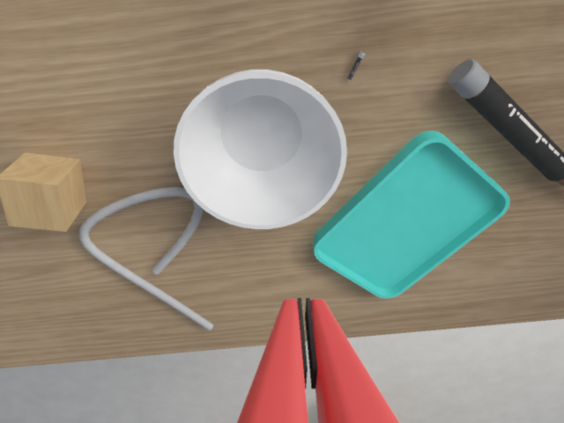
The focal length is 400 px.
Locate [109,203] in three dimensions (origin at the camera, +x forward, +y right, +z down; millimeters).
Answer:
(280, -122, -6)

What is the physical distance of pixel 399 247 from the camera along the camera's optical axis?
0.308 metres

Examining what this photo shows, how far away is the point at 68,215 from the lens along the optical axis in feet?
0.824

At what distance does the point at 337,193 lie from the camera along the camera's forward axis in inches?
11.11

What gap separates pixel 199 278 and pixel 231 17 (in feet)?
0.645

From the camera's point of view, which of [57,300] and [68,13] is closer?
[68,13]

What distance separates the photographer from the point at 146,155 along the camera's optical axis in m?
0.260

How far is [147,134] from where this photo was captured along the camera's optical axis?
25.2 cm

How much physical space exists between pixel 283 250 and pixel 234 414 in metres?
1.743

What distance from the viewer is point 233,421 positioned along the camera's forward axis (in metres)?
1.826

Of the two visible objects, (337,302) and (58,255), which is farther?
(337,302)

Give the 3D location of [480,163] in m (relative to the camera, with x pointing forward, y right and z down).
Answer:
(0.273, 0.137, -0.033)

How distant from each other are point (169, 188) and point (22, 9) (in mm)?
126

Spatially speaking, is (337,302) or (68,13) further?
(337,302)

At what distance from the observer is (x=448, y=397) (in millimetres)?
1778

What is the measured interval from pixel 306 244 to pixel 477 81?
0.159 meters

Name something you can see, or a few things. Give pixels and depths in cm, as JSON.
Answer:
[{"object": "marker", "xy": [508, 119], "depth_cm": 23.6}, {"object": "cube", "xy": [42, 192], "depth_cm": 23.4}, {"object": "bolt", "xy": [356, 64], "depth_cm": 22.9}, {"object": "bowl", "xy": [260, 149], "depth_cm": 25.6}, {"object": "tray", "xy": [410, 217], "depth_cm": 29.2}]

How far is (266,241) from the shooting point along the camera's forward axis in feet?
0.998
